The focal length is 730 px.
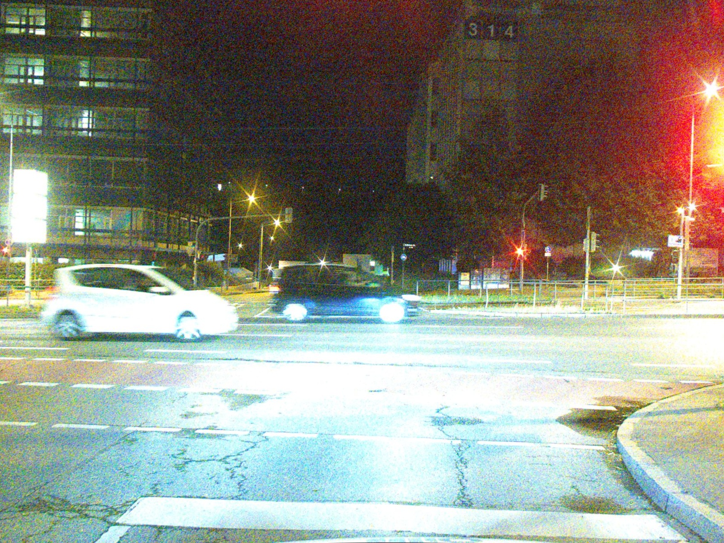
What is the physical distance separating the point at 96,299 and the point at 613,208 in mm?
43575

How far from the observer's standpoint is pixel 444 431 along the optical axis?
24.0 ft

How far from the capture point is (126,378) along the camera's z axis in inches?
404

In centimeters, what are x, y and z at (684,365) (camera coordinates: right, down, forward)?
(583, 161, 1303)

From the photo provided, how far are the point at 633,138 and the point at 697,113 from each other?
449 centimetres

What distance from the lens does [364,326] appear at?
20.0m

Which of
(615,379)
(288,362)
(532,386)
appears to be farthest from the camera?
(288,362)

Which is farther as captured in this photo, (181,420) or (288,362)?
(288,362)

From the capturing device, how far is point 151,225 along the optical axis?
202ft

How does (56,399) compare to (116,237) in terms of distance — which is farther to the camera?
(116,237)

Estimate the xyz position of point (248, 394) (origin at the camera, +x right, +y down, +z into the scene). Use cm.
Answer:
(-142, 146, 919)

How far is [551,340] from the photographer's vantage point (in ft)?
55.1

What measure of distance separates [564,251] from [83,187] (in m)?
40.1

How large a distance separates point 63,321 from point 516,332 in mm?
10710

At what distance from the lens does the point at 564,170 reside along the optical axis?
52940 millimetres

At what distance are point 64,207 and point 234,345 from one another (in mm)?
49690

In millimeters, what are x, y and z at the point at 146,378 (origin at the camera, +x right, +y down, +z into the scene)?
(-2972, 1415, 10192)

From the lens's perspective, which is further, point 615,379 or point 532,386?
point 615,379

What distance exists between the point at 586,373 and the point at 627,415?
11.1 feet

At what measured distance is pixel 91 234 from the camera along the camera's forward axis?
59673 millimetres

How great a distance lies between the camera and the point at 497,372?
1177 centimetres

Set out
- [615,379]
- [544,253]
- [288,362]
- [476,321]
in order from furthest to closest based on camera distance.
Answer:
[544,253] > [476,321] > [288,362] > [615,379]

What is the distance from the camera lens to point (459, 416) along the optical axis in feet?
26.5
